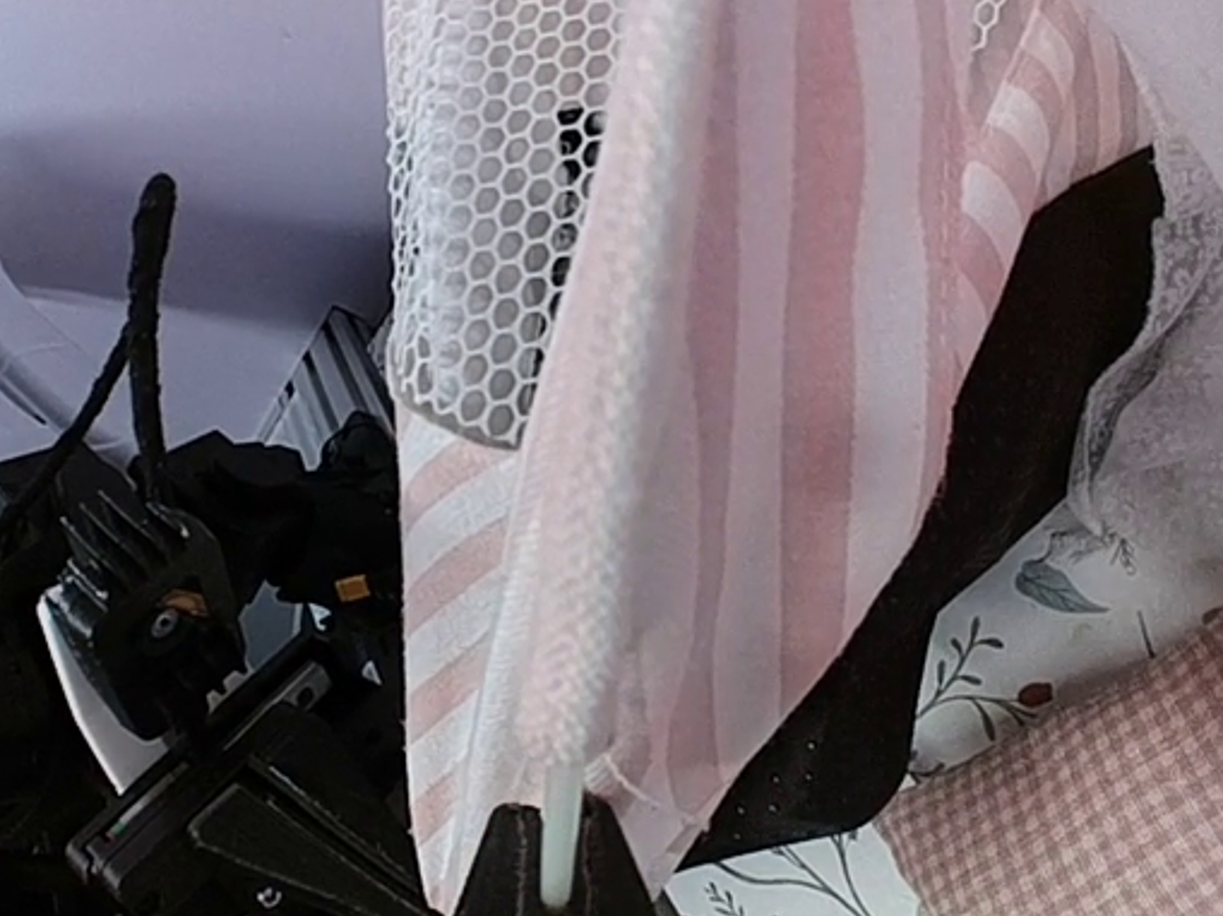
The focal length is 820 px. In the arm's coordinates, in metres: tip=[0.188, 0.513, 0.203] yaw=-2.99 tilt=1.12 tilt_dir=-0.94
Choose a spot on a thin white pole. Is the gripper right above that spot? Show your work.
Thin white pole: at (558, 818)
Spot straight below the gripper: (943, 786)
Gap right in the image ≈ 0.014 m, ignoring height (the point only appears left of the landing spot because of the viewpoint)
Gap up in the image ≈ 0.003 m
Image right, in the arm's axes = (cos(yaw), sin(yaw)) = (cos(-2.99), sin(-2.99)) = (-0.989, -0.151)
Image up, in the arm's axes = (-sin(yaw), cos(yaw)) = (0.151, -0.989)
Move = gap right × image right + gap up × image up = 0.014 × (-0.989, -0.151) + 0.003 × (0.151, -0.989) = (-0.013, -0.005) m
Goal = tip + move = (0.188, 0.513) + (-0.013, -0.005) = (0.175, 0.508) m
Distance to move = √((-0.013)² + (-0.005)²) = 0.014 m
Lined up (within 0.02 m)? 0.014 < 0.02, so yes
